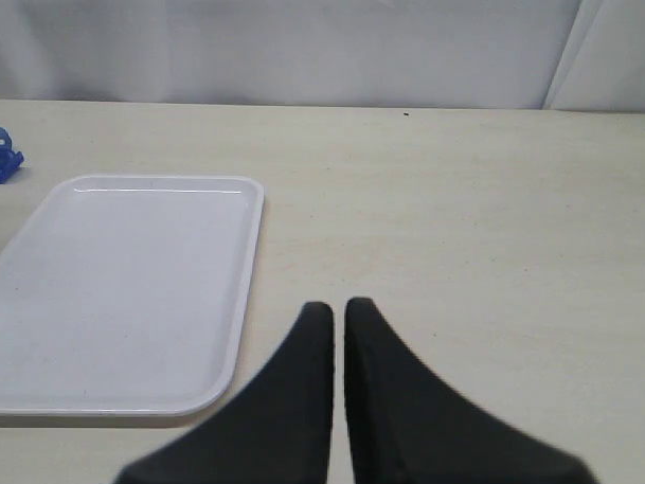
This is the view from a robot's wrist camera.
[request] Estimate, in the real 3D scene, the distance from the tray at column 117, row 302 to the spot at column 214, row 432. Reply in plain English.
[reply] approx 33.8 cm
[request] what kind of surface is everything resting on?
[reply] a pale, light wood-look tabletop
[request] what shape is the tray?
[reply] rectangular with rounded corners
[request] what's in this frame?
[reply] A shallow white tray sits on the left of a light tabletop, with a small blue object at the left edge and dark gripper fingers at the bottom.
